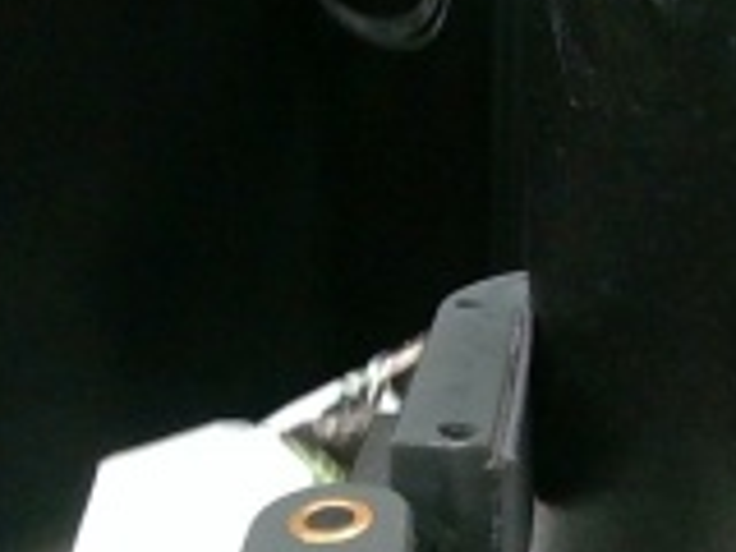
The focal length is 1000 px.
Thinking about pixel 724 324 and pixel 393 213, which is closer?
pixel 724 324

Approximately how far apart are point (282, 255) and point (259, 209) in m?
0.090

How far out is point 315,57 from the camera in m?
1.596

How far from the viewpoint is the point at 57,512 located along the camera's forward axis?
1513 mm

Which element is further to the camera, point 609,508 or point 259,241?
point 259,241

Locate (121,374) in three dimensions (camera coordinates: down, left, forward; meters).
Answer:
(0.142, 0.336, 1.525)

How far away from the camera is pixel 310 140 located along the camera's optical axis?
1631 millimetres

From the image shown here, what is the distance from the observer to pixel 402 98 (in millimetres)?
1709

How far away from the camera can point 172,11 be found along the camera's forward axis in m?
1.437

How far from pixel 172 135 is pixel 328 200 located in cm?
29.3

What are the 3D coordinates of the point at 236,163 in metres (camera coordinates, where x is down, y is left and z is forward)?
(-0.166, 0.182, 1.561)

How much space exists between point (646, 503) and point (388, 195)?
1668 mm

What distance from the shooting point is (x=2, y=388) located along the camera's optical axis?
1.420m

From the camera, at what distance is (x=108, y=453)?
5.057 feet

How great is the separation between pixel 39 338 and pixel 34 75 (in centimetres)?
34.1

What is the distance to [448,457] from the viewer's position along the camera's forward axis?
7.3 cm

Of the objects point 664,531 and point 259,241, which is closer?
point 664,531
